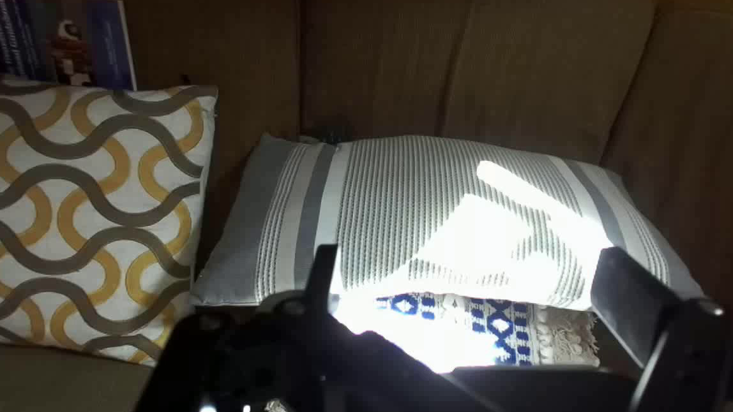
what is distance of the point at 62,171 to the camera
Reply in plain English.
The camera sees the point at 62,171 at a depth of 70.8 centimetres.
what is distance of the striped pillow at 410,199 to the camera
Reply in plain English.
The camera sees the striped pillow at 410,199 at a depth of 58.8 centimetres.
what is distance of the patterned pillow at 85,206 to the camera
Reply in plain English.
The camera sees the patterned pillow at 85,206 at a depth of 71.3 centimetres.
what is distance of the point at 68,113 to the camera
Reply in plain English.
The camera sees the point at 68,113 at a depth of 72.0 centimetres.
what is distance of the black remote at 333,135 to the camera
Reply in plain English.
The camera sees the black remote at 333,135 at a depth of 79.8 centimetres.
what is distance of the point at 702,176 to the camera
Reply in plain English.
The camera sees the point at 702,176 at a depth of 76.6 centimetres.
